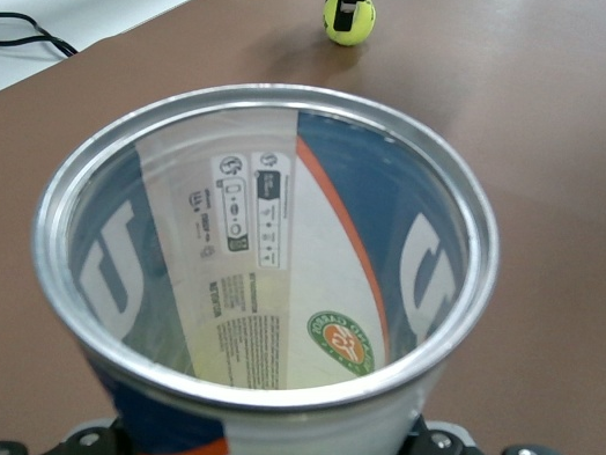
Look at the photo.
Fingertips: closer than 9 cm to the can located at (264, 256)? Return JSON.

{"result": true}

